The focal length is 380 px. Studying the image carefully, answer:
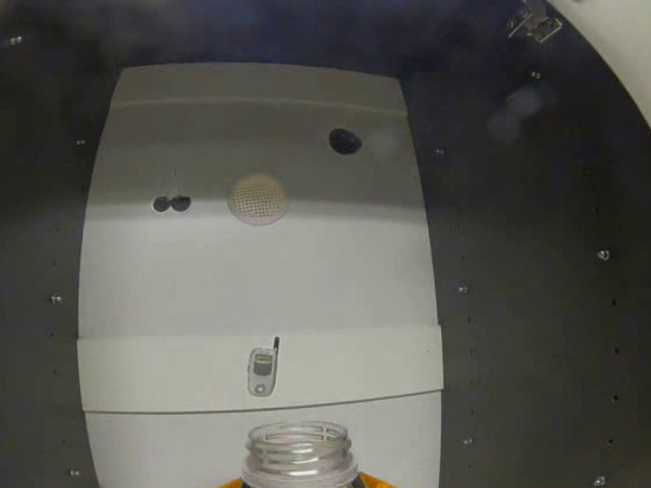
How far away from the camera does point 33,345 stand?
0.619 ft

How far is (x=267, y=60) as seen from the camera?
0.412 metres

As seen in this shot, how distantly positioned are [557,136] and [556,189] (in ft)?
0.129

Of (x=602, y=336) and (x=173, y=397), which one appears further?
(x=173, y=397)

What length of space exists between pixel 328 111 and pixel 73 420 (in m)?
0.418

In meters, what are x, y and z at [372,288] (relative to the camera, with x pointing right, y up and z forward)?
(0.042, -0.044, 0.331)

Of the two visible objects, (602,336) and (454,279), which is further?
(454,279)

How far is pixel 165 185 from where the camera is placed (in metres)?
0.321

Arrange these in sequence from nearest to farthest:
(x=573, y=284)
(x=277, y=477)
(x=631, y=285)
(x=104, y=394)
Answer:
(x=277, y=477), (x=631, y=285), (x=573, y=284), (x=104, y=394)

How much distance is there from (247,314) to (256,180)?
5.51 inches

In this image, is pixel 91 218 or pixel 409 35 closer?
pixel 91 218

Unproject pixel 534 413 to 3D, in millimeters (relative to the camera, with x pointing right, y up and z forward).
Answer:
(141, -119, 197)

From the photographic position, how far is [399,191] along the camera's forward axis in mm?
376

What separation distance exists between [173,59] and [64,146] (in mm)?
210

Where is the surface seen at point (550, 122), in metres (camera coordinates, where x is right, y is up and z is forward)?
(0.143, 0.097, 0.203)

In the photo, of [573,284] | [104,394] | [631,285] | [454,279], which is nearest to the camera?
[631,285]

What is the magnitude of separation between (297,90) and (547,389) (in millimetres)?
403

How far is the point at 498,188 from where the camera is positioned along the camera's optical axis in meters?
0.261

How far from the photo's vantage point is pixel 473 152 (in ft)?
0.958

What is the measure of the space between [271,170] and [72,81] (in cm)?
21.4

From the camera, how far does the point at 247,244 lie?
31.8cm

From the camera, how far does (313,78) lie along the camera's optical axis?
412 mm

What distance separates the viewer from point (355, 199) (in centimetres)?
36.1
